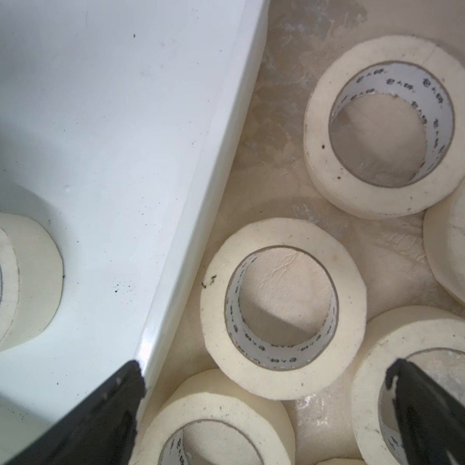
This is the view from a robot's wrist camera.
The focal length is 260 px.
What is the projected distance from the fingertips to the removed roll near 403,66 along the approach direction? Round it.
15 cm.
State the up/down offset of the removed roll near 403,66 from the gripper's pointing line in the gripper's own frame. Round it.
10 cm up.
